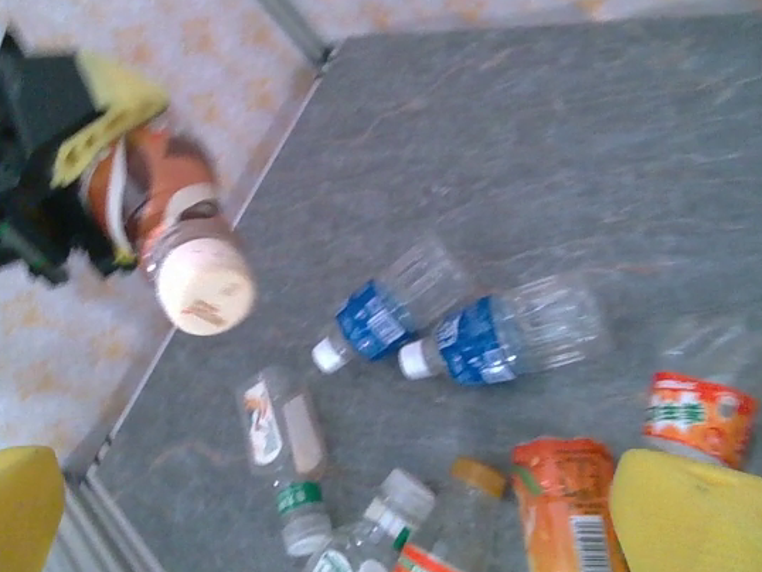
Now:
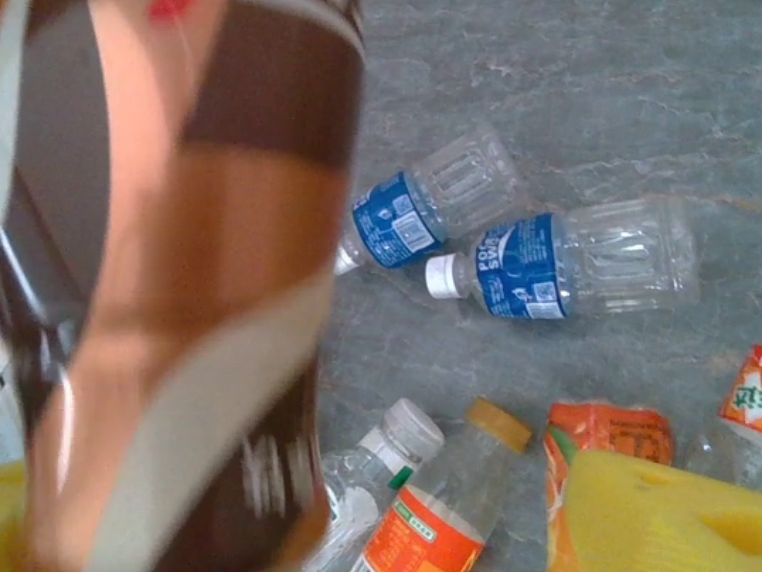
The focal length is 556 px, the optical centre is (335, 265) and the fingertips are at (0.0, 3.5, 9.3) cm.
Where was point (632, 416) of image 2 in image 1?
[572, 445]
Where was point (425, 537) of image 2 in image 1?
out of view
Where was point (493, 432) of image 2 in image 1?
[474, 483]
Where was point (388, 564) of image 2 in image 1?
out of view
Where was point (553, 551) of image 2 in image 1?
out of view
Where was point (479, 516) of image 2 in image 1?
[472, 559]
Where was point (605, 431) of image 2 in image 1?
[553, 459]
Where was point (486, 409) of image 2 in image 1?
[466, 465]
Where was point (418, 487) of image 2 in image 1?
[417, 543]
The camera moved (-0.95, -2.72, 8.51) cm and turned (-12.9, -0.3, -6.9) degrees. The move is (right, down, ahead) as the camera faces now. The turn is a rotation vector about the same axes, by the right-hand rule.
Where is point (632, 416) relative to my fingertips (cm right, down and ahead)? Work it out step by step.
Match in image 1: (572, 445)
Lens distortion: small
Without the rotation = (572, 445) rotated by (12.9, 0.3, 6.9) degrees = (549, 340)
Parallax in x = 549 − 632 = -83 px
Pixels from centre = 549 − 335 = 214 px
Depth = (focal length × move right − pixels from centre × move ahead) ÷ parallax = (556 × (-0.95) − 214 × 8.51) ÷ (-83) = (-528.2 − 1821.14) ÷ (-83) = -2349.34 ÷ (-83) = 28.3 cm
Right of the camera ≈ 15.3 cm
Down from the camera ≈ 7.8 cm
From the fingertips = (right, down, depth) − fingertips = (15.3, 7.8, 28.3) − (0.0, 3.5, 9.3) = (15.3, 4.3, 19.0) cm
Is that point where the fingertips would close? no
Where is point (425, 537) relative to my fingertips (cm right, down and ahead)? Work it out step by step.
Match in image 1: out of view, so can't triangulate
Depth ≈ 31.5 cm
Right of the camera = (x − centre x) × depth ÷ focal length = (425 − 335) × 31.5 ÷ 556 = 5.1 cm
Down from the camera = (y − centre y) × depth ÷ focal length = (537 − 265) × 31.5 ÷ 556 = 15.4 cm
From the fingertips = (right, down, depth) − fingertips = (5.1, 15.4, 31.5) − (0.0, 3.5, 9.3) = (5.1, 11.9, 22.2) cm
Is that point where the fingertips would close? no
